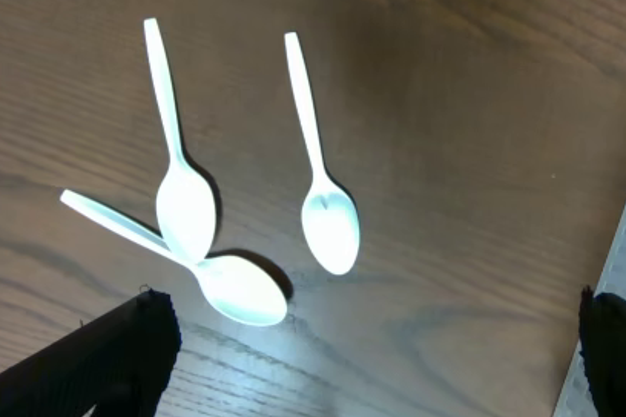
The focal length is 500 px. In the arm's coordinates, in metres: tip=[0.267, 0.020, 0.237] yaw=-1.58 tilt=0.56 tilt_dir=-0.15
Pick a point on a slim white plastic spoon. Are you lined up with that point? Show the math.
Slim white plastic spoon: pixel (241, 290)
Where the gripper would land: (340, 226)
Error right in the image ≈ -0.065 m
Error up in the image ≈ -0.043 m
Image right, in the arm's axes = (cos(yaw), sin(yaw)) = (cos(-1.58), sin(-1.58)) = (-0.009, -1.000)
Image up, in the arm's axes = (-sin(yaw), cos(yaw)) = (1.000, -0.009)
Move = error right × image right + error up × image up = -0.065 × (-0.009, -1.000) + (-0.043) × (1.000, -0.009) = (-0.042, 0.065) m
New position = tip + move = (0.267, 0.020) + (-0.042, 0.065) = (0.225, 0.085) m
Length of the move = √((-0.042)² + 0.065²) = 0.077 m
Lined up (within 0.02 m)? 0.077 ≥ 0.02, so no
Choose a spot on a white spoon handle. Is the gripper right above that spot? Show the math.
White spoon handle: pixel (152, 36)
Where the gripper would land: (340, 226)
Error right in the image ≈ -0.132 m
Error up in the image ≈ 0.129 m
Image right, in the arm's axes = (cos(yaw), sin(yaw)) = (cos(-1.58), sin(-1.58)) = (-0.009, -1.000)
Image up, in the arm's axes = (-sin(yaw), cos(yaw)) = (1.000, -0.009)
Move = error right × image right + error up × image up = -0.132 × (-0.009, -1.000) + 0.129 × (1.000, -0.009) = (0.130, 0.131) m
New position = tip + move = (0.267, 0.020) + (0.130, 0.131) = (0.397, 0.151) m
Length of the move = √(0.130² + 0.131²) = 0.185 m
Lined up (within 0.02 m)? 0.185 ≥ 0.02, so no
